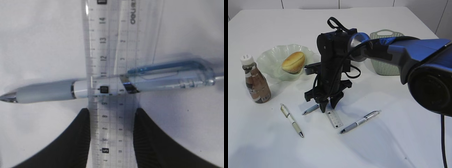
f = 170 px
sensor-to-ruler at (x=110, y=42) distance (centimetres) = 10.2
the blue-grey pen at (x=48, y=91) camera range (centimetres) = 11.3
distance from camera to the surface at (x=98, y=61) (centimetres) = 10.6
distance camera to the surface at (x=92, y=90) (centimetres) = 10.8
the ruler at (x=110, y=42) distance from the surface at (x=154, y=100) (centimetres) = 4.9
